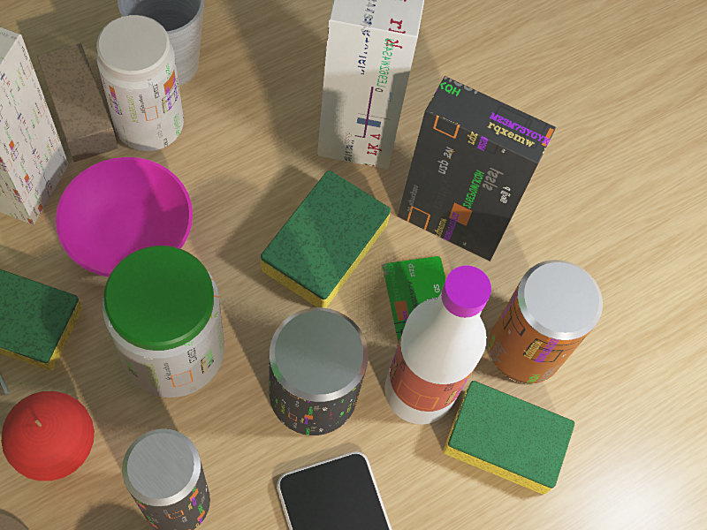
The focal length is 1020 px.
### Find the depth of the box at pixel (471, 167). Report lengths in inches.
31.7

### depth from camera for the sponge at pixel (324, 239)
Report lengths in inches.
34.8

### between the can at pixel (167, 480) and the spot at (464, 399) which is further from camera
spot at (464, 399)

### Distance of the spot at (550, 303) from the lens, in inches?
30.6

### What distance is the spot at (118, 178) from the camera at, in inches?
35.8

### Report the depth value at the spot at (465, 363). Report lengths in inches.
28.6

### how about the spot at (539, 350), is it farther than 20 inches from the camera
yep

